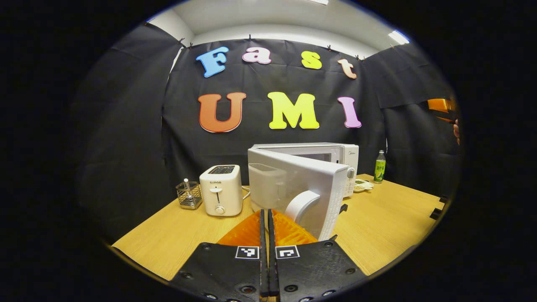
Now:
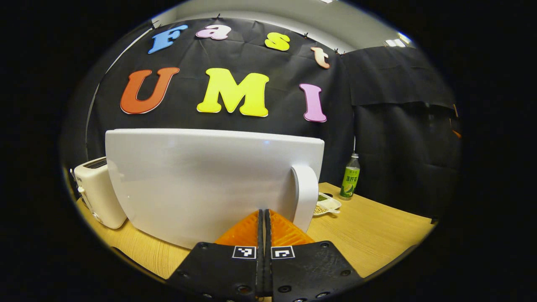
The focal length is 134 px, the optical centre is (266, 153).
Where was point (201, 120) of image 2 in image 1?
[273, 134]
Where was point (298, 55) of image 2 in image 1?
[330, 71]
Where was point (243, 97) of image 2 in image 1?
[300, 115]
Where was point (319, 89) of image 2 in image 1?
[352, 99]
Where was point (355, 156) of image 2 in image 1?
[382, 151]
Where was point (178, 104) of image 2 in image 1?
[252, 123]
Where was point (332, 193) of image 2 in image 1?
[368, 180]
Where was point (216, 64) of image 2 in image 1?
[273, 88]
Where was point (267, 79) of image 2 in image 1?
[313, 97]
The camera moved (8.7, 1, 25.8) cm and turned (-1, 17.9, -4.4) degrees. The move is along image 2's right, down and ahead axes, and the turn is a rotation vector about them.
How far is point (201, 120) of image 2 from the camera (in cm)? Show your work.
Same point in image 1: (273, 134)
Lens distortion: too large to triangulate
Depth by eye ≈ 49.6 cm
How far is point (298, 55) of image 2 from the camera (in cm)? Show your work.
Same point in image 1: (330, 71)
Lens distortion: too large to triangulate
Depth by eye ≈ 65.1 cm
